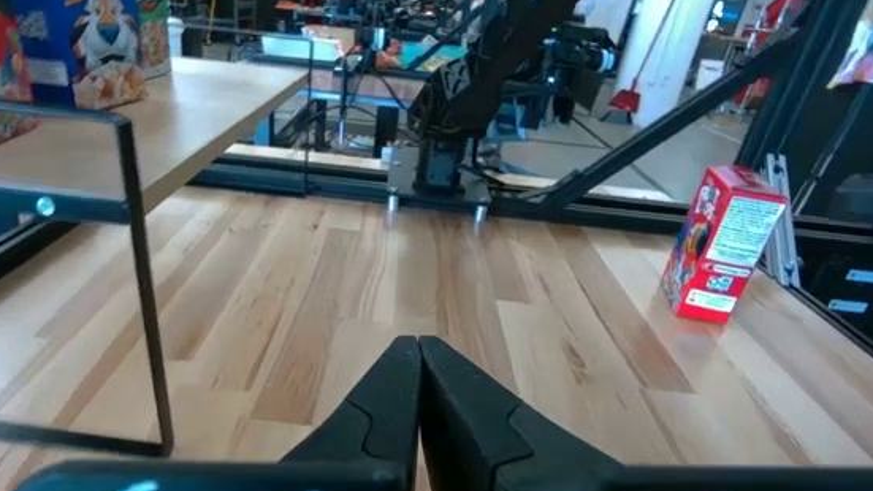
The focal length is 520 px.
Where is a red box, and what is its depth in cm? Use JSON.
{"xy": [737, 209], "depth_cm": 40.7}
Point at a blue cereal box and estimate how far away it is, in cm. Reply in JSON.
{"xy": [78, 16], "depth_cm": 29.3}
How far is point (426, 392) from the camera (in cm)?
8.5
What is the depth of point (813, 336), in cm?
45.3
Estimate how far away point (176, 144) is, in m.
0.283
